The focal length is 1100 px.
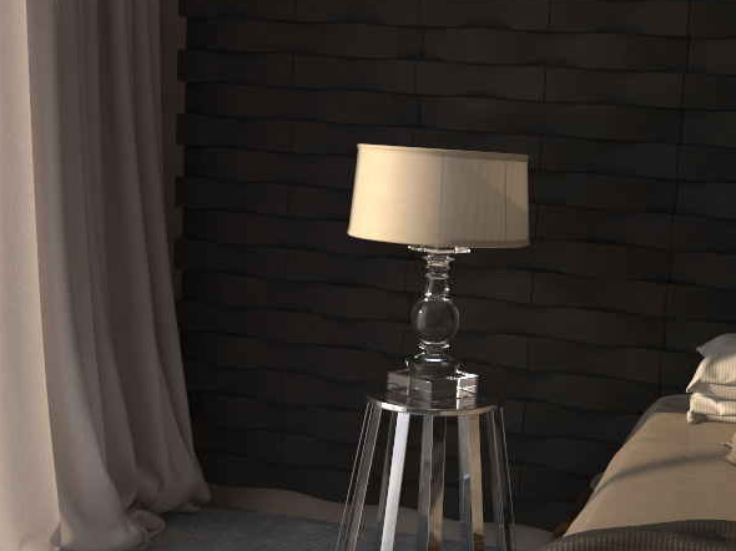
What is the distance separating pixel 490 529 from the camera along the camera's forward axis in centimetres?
344

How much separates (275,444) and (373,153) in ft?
4.23

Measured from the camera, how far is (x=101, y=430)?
10.8 feet

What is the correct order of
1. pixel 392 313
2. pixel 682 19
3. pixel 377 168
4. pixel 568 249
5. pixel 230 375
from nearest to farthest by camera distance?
pixel 377 168 → pixel 682 19 → pixel 568 249 → pixel 392 313 → pixel 230 375

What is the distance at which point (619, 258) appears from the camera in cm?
312

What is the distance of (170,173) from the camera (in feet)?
12.4

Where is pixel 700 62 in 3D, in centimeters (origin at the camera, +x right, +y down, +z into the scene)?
(93, -60, 301)

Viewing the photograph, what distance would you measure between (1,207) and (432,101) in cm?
122

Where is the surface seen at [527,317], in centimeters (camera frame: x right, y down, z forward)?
(48, 13, 328)

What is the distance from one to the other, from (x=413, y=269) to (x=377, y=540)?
0.81 m

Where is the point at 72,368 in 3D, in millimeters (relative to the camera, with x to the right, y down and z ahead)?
(-772, 250, 3077)

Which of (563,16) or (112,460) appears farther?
(112,460)

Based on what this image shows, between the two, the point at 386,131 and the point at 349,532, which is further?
the point at 386,131

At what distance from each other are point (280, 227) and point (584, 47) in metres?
1.12

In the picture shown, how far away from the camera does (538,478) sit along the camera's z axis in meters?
3.28

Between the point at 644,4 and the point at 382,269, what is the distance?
1115 millimetres

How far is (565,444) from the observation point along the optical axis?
3236 mm

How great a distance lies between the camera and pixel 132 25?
3548 millimetres

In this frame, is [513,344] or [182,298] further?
[182,298]

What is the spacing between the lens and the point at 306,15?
3435mm

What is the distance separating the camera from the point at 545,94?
3.16 metres

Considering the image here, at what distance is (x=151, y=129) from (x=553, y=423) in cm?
154

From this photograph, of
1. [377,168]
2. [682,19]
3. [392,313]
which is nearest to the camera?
[377,168]
